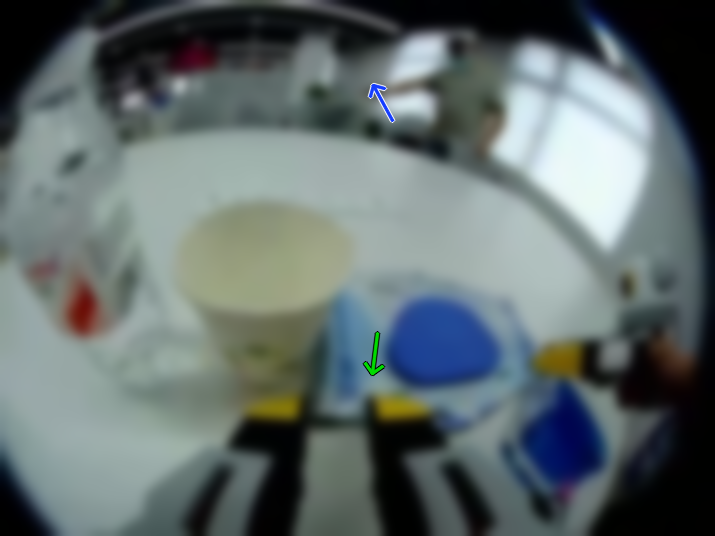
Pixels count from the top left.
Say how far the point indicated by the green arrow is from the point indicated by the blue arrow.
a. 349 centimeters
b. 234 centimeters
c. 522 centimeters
c
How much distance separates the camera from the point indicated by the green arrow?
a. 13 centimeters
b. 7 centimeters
a
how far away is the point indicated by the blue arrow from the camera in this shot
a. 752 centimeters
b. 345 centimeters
b
